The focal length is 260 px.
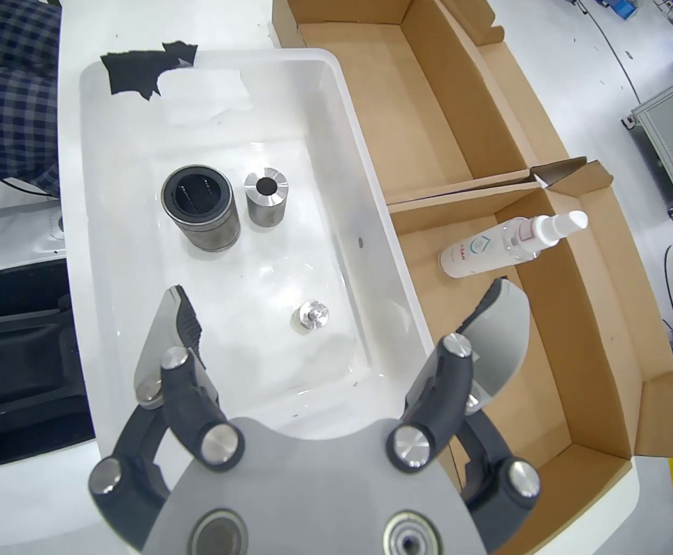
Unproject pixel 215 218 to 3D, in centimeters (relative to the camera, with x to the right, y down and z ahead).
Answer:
(-9.1, -4.4, 18.4)

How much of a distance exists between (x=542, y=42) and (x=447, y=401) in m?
2.832

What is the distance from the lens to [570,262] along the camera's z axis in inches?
10.87

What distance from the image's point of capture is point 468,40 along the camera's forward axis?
1.255ft

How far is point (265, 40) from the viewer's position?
305 millimetres

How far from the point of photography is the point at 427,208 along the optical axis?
0.788 feet

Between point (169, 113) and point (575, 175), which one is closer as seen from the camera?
point (169, 113)

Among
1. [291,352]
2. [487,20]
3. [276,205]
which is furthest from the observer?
[487,20]

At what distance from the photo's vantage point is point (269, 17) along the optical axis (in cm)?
31.4

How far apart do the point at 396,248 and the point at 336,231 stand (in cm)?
10.5

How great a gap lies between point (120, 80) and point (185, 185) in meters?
0.089

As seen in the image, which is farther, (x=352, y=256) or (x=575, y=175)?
(x=575, y=175)

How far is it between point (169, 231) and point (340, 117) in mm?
190

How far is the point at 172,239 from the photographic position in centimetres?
23.5

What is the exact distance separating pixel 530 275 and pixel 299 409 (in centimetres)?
31.4

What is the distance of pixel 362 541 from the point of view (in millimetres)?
45

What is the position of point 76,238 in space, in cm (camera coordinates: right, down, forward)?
(-24.0, -3.5, 21.3)

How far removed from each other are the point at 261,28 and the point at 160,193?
27.1cm

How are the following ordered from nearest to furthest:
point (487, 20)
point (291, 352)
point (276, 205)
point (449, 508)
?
point (449, 508) → point (276, 205) → point (291, 352) → point (487, 20)

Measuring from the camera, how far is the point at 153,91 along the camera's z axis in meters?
0.182

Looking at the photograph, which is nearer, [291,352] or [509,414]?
[291,352]

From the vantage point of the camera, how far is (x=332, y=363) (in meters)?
0.258

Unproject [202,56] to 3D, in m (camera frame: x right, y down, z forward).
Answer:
(-0.102, -0.168, 0.174)
